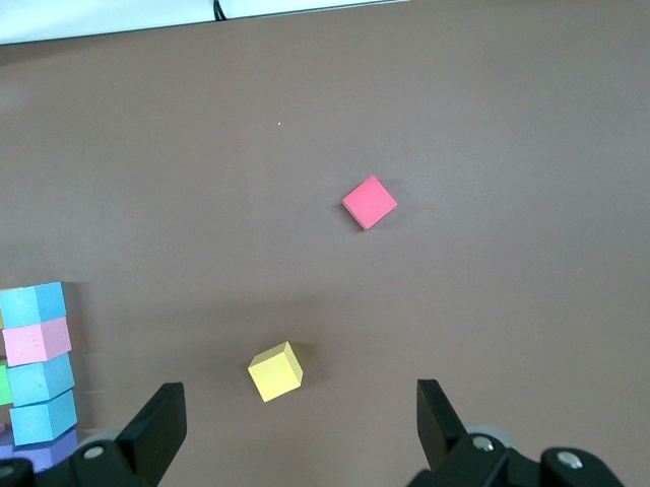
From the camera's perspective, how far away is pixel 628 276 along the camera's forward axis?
63.7 centimetres

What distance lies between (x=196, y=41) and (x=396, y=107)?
350mm

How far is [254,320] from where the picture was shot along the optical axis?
660mm

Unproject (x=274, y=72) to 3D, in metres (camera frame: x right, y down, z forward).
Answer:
(-0.087, -0.285, 0.646)

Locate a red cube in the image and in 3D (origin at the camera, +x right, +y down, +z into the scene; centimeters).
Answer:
[368,201], at (6.1, -6.6, 59.1)

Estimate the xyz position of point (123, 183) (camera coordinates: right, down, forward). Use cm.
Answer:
(-34.5, -10.5, 66.0)

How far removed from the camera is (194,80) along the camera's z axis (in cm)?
65.1

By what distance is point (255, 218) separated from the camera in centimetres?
65.5

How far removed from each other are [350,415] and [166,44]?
0.696 m

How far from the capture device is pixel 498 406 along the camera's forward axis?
0.651 meters

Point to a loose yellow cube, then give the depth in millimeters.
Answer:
(275, 372), 600 millimeters

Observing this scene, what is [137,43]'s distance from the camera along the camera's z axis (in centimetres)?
65.3

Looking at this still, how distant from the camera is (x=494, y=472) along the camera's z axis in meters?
0.094

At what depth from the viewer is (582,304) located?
64.1cm

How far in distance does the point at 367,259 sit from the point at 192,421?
40.8 centimetres

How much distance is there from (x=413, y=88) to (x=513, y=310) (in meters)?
0.400
